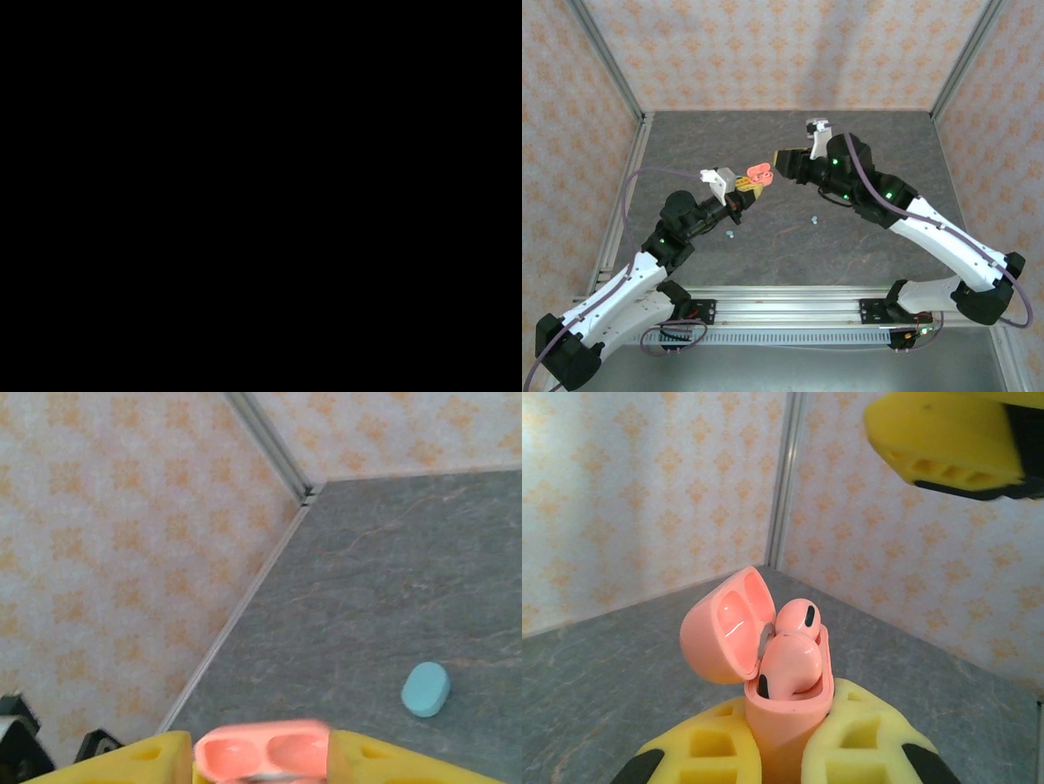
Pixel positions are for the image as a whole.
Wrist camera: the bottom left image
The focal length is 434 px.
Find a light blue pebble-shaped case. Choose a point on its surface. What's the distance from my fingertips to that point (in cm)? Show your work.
Where the fingertips would meet: pixel (260, 750), depth ≈ 9.3 cm
Light blue pebble-shaped case: pixel (426, 689), depth ≈ 46.3 cm
Ahead = object depth - fingertip depth = 46.3 - 9.3 = 37.0 cm
Right of the fingertips ≈ 18.0 cm
Down from the fingertips ≈ 7.4 cm
Distance = sqrt(ahead^2 + right^2 + down^2) = sqrt(37.0^2 + 18.0^2 + 7.4^2) = 41.8 cm
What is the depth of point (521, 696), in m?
0.429
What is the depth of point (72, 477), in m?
0.631
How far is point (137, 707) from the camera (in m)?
0.749
